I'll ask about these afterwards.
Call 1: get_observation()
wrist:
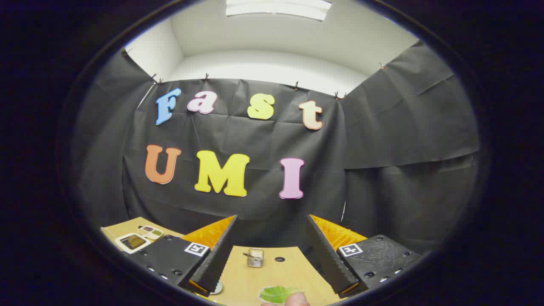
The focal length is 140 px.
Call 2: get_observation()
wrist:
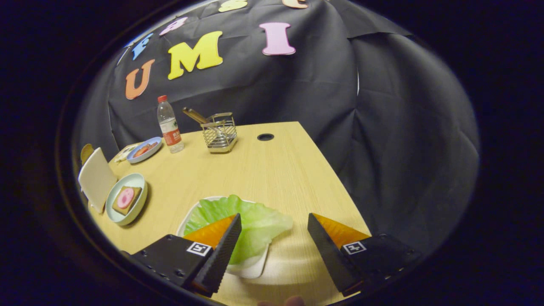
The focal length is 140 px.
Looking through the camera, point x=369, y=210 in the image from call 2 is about 58.0 centimetres away.
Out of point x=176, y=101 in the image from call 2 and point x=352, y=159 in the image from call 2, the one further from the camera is point x=352, y=159 in the image from call 2.
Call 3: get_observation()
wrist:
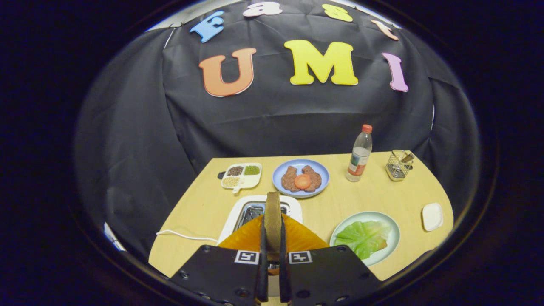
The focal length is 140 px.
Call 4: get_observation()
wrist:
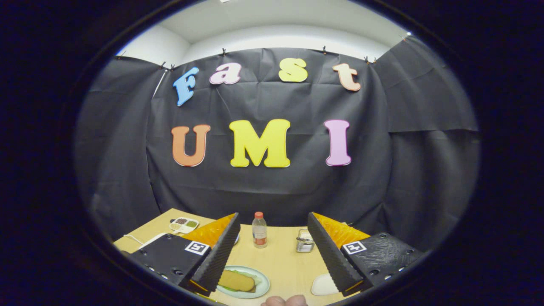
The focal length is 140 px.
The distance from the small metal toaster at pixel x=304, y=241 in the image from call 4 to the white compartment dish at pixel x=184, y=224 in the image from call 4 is 63.8 centimetres.
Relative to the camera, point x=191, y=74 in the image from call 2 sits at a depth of 49.9 centimetres.
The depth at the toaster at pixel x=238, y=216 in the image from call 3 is 20.0 centimetres.
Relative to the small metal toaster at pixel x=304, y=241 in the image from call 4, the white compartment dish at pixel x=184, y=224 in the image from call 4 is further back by 9.0 centimetres.
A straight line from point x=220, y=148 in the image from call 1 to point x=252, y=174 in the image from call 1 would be 28.0 centimetres long.
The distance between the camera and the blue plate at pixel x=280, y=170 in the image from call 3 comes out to 54.1 centimetres.
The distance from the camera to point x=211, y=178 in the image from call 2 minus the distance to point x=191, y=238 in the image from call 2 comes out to 20.1 centimetres.
